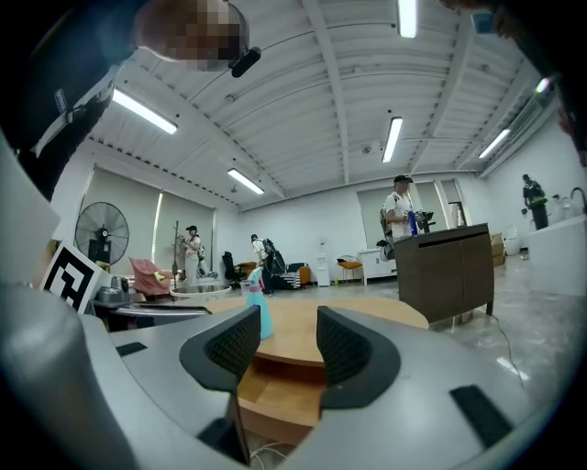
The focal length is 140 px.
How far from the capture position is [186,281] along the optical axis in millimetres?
2662

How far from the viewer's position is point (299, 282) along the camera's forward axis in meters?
2.99

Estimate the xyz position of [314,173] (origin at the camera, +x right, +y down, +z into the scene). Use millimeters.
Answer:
(577, -1599, 3217)

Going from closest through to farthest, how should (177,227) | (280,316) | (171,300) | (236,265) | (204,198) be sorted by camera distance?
(280,316), (171,300), (177,227), (204,198), (236,265)

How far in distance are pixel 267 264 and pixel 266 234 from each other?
63.62 inches

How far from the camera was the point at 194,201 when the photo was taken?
3.19 meters

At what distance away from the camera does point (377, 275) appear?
8.519ft

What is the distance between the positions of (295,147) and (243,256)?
11.616ft

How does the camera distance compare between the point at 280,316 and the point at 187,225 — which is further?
the point at 187,225

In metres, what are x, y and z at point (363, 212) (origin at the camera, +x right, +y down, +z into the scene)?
(1.907, -0.658, 3.351)

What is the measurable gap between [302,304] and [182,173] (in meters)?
3.69

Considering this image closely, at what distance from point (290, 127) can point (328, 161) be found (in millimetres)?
1222

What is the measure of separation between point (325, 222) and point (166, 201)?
4.04 m

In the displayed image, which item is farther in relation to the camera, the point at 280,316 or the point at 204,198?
the point at 204,198

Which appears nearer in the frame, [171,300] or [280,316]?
[280,316]

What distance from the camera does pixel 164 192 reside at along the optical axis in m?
2.52

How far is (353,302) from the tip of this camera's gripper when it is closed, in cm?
59.2

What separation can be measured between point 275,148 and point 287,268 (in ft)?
9.58

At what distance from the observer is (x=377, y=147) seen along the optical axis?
2.28 m

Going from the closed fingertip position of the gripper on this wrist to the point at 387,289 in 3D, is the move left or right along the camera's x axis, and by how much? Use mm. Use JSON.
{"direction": "right", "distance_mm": 1689}

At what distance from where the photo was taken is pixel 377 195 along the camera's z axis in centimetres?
329.3

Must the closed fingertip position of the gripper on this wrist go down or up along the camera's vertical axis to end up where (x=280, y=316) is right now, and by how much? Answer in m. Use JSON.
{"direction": "down", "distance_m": 0.253}

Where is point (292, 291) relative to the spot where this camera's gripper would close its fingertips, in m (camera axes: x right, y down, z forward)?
(0.037, 1.145, 2.860)

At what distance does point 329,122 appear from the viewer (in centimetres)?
182.5

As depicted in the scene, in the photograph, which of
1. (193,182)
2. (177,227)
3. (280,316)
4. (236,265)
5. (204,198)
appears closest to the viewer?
(280,316)

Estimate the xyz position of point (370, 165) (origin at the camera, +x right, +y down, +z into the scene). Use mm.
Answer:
(1944, -1766, 2905)

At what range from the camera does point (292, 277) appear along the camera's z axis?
10.064 feet
